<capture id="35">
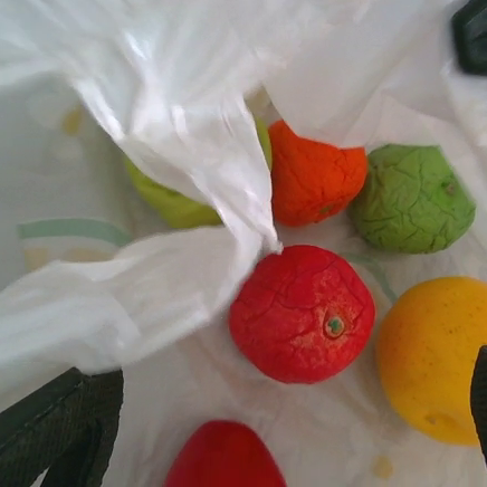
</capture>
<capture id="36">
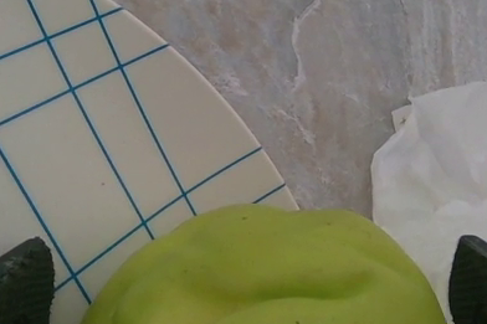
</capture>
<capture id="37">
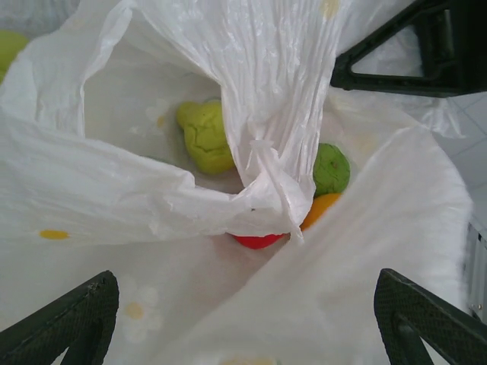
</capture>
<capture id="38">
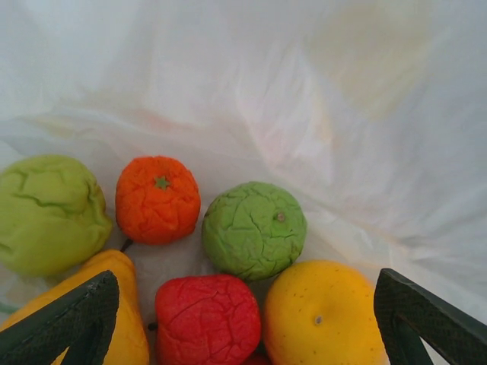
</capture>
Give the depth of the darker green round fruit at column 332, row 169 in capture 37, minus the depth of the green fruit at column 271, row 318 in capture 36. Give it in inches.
10.2

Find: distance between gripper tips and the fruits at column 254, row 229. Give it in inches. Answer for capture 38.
3.6

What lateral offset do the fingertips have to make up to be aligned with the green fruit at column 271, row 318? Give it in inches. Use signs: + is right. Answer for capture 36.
0.1

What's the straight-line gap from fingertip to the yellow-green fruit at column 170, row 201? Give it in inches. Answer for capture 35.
4.4

